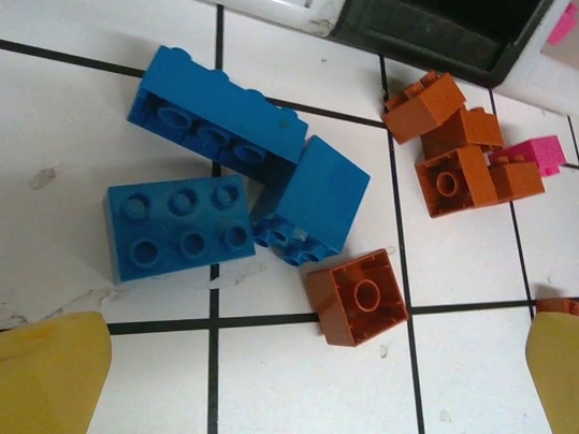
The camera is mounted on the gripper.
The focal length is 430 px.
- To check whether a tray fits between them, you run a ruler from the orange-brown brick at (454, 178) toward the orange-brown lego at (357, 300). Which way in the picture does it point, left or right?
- Left
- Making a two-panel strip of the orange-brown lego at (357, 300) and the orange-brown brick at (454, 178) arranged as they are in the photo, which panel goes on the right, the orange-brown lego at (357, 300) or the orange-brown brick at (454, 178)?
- The orange-brown brick
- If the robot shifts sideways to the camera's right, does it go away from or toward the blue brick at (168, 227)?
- Away from
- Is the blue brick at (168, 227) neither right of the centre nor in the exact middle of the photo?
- Yes
